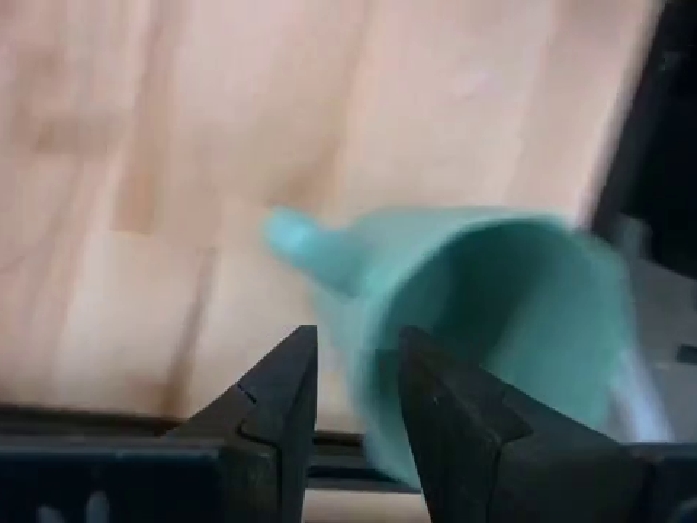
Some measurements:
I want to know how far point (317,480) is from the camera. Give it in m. Somewhere near 0.238 m.
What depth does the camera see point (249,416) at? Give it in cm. Looks like 6.3 cm.
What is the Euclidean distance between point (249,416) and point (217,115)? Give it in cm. Around 15.9 cm.
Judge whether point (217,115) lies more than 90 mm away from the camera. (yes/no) yes
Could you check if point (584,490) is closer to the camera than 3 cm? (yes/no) no
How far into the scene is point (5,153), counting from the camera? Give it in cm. The depth is 17.3 cm.
